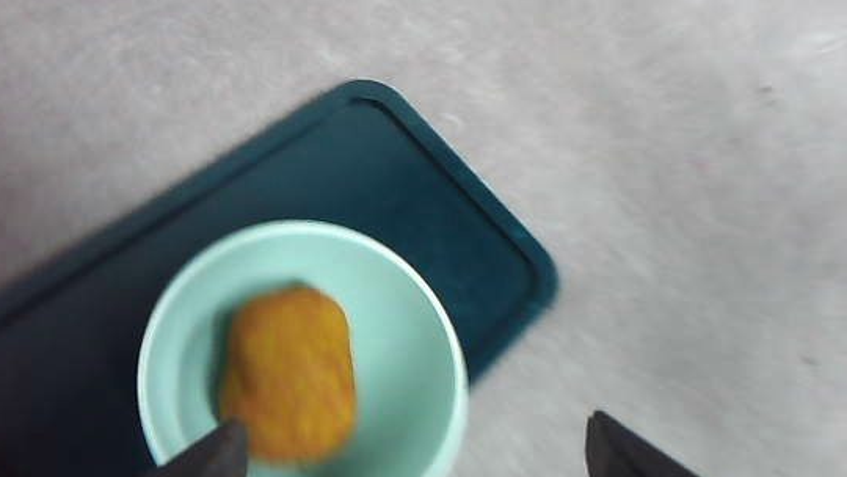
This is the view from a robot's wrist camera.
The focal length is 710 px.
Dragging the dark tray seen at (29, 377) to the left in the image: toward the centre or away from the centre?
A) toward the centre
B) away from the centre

B

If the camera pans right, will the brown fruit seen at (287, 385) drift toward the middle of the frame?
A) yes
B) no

B

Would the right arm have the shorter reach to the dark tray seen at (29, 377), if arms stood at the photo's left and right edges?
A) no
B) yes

A

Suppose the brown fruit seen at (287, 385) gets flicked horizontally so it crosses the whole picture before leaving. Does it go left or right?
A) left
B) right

B

